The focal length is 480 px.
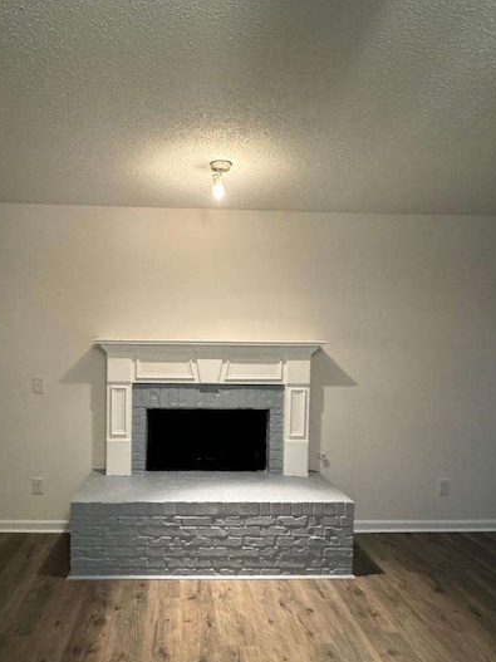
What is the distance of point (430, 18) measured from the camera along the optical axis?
1.70 metres

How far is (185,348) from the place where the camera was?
3.66m

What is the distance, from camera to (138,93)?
2.06m

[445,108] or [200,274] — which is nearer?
[445,108]

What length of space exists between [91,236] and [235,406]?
1.75m

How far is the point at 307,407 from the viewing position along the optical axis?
3.83 m

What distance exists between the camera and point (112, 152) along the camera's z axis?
2.68 metres

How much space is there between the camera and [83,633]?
89.9 inches

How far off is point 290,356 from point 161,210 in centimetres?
153

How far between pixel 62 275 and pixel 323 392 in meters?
2.29

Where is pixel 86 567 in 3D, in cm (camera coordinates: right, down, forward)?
(-104, 151, 289)

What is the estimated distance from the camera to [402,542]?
379cm

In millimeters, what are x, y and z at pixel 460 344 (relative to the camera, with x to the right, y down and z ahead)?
(1693, 129, 4157)

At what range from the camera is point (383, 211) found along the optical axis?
4.04 meters

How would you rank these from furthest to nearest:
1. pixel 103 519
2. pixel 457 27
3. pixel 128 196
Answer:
pixel 128 196, pixel 103 519, pixel 457 27

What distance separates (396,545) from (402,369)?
137 cm

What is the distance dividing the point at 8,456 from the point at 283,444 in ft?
7.15

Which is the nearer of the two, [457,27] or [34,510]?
[457,27]

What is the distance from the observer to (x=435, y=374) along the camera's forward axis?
13.5 feet

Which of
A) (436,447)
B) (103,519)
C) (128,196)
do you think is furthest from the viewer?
(436,447)

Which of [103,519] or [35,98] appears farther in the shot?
[103,519]

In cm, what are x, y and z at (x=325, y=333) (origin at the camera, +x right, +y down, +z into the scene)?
(61, 3, 401)

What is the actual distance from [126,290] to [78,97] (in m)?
1.84
